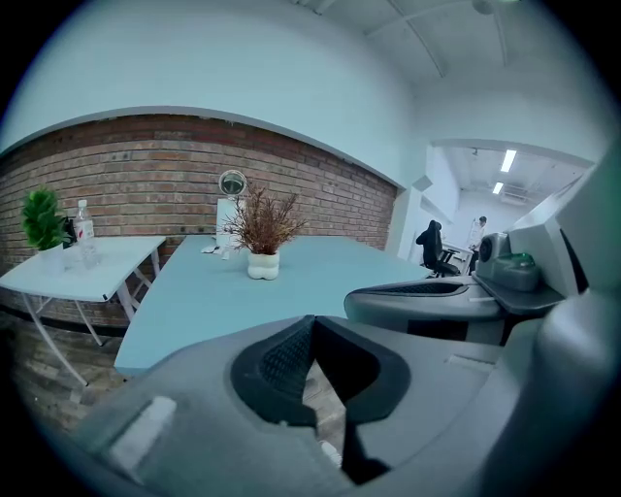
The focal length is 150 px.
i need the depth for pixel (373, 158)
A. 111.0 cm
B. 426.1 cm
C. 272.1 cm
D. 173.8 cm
A.
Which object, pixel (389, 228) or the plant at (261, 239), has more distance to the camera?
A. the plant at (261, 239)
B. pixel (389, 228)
B.
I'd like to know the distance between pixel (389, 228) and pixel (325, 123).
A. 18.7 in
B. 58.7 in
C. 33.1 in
B.
